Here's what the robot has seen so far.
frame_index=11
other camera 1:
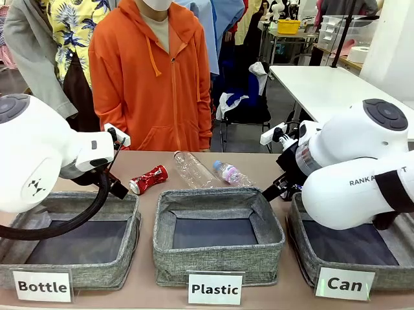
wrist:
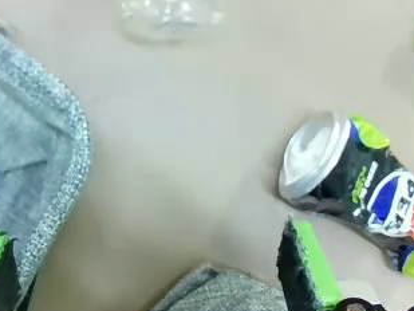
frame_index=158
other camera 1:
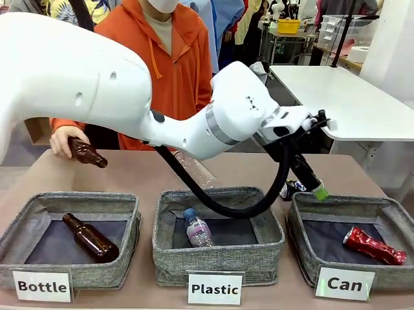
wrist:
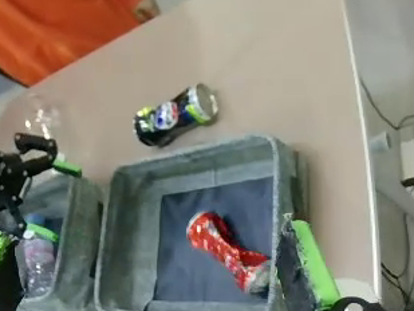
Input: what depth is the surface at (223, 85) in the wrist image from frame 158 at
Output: 75.3 cm
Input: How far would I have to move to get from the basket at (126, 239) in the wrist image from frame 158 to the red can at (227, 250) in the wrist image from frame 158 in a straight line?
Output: 19.1 cm
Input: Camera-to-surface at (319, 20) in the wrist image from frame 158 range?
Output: 67.2 cm
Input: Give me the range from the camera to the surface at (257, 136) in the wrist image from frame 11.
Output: 28.9 cm
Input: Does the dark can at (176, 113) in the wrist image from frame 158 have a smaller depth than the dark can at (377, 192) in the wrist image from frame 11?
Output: no
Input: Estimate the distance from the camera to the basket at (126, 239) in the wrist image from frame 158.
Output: 72.7 cm
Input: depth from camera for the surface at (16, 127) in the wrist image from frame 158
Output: 112.7 cm
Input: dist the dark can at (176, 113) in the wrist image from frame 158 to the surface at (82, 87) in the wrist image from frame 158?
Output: 34.9 cm
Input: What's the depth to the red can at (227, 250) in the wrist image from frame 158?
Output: 60.4 cm
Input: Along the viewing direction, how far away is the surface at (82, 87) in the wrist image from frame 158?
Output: 99.7 cm
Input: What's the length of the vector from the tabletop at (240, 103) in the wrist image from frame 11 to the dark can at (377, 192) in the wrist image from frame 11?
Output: 9.4 cm
